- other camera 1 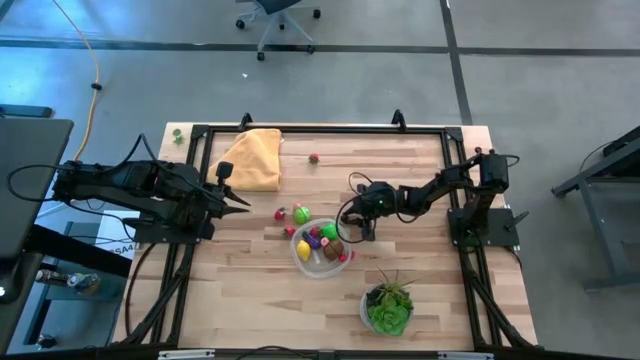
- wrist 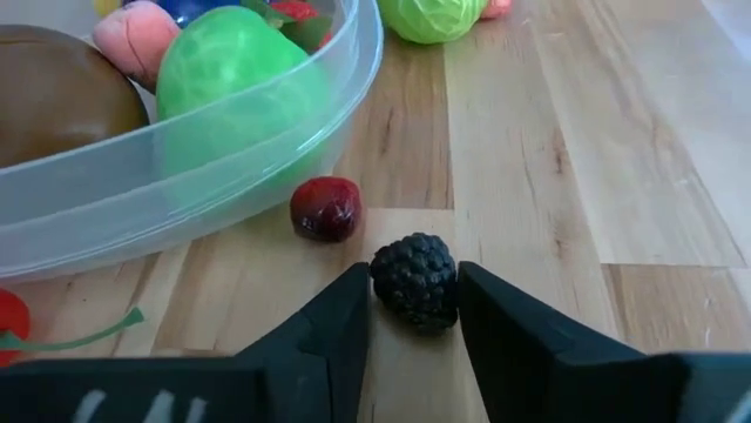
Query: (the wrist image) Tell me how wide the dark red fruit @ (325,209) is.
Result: 0.022 m
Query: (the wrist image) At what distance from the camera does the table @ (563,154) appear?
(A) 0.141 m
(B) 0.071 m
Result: (A)
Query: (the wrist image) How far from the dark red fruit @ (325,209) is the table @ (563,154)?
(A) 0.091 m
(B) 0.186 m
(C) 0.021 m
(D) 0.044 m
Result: (A)
